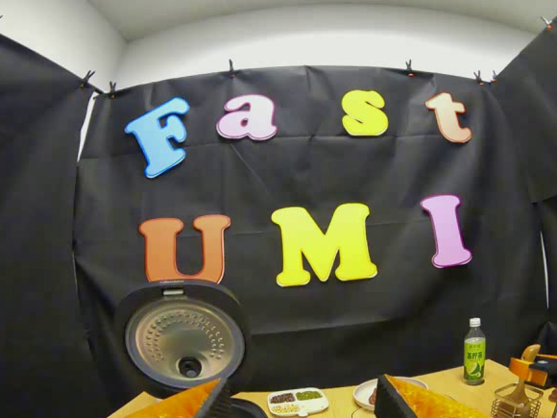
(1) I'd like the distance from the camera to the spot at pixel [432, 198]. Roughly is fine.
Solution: 104 centimetres
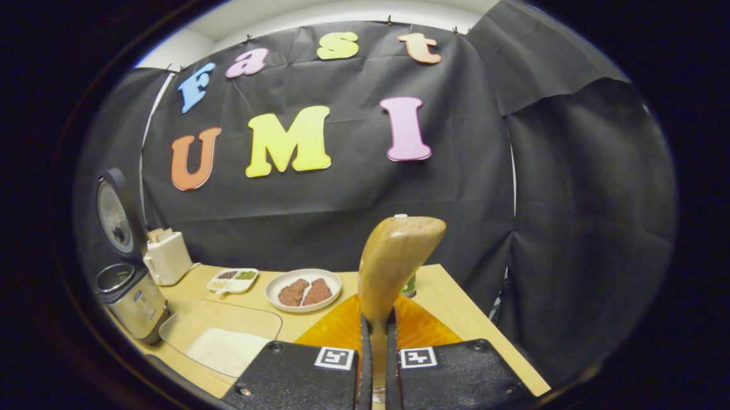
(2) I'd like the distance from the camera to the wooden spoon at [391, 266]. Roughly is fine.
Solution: 9 centimetres
